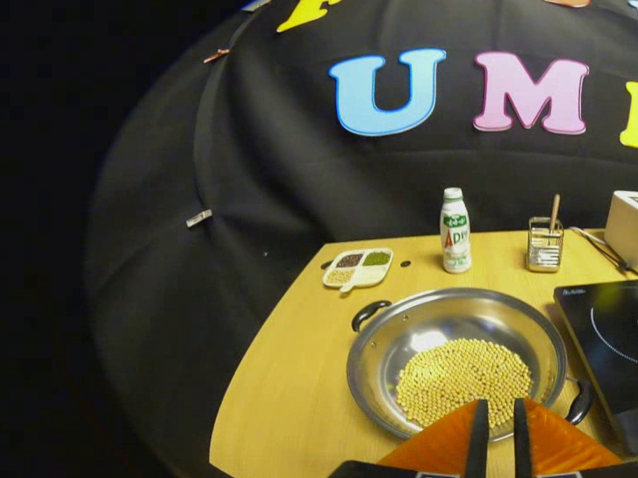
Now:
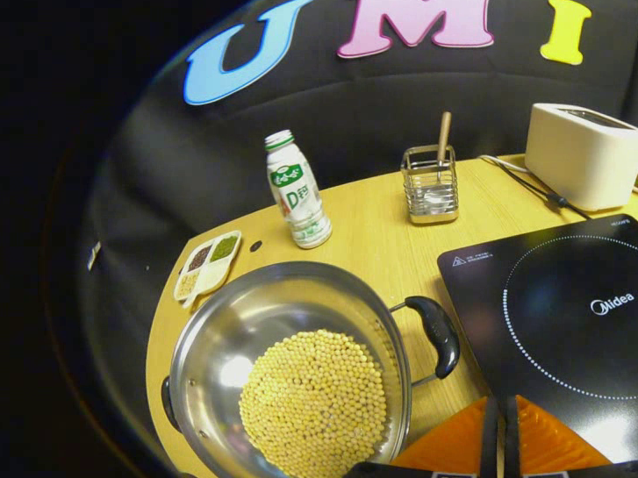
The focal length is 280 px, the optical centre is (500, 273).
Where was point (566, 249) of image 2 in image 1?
[627, 293]
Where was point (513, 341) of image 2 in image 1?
[595, 332]
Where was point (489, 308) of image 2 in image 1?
[583, 316]
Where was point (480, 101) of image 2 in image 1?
[574, 180]
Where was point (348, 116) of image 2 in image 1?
[480, 181]
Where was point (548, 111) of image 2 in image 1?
[623, 199]
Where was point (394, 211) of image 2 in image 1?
[514, 259]
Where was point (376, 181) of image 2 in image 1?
[497, 236]
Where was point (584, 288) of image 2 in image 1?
[635, 313]
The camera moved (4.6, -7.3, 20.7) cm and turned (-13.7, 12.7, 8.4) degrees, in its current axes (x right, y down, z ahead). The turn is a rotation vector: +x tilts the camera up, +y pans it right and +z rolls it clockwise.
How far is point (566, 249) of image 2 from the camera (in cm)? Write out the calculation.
Match in image 1: (627, 293)
Lens distortion: too large to triangulate
Depth ≈ 29.0 cm
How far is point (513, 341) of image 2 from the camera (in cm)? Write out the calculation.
Match in image 1: (595, 332)
Lens distortion: too large to triangulate
Depth ≈ 21.3 cm
